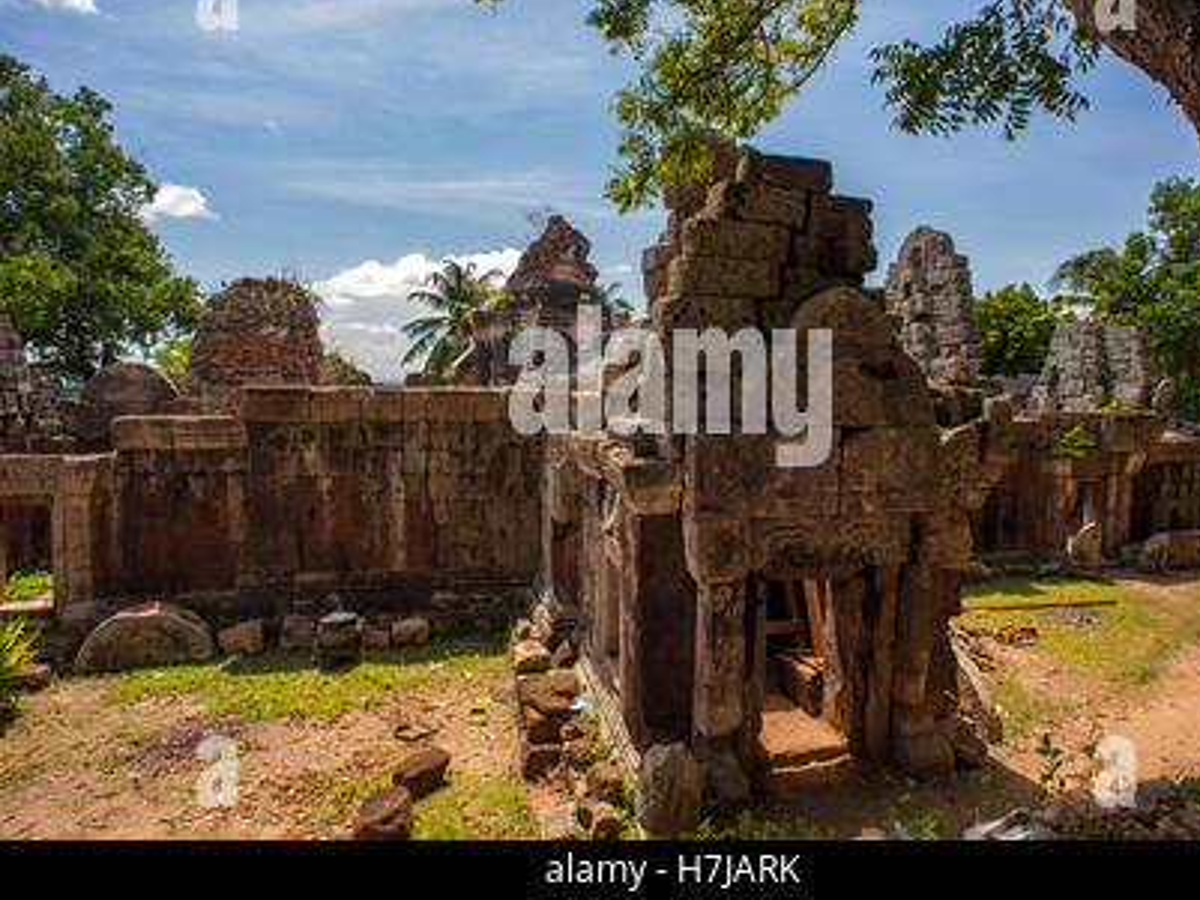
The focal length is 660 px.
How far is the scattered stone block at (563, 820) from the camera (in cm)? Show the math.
Endpoints: (538, 830), (583, 831)
Physical size ≈ 30.8 cm
Apparent size = √((583 - 538)² + (831 - 830)²) = 45 px
Distance from the camera = focal length · physical size / apparent size = 660 · 30.8 / 45 = 451.7 cm
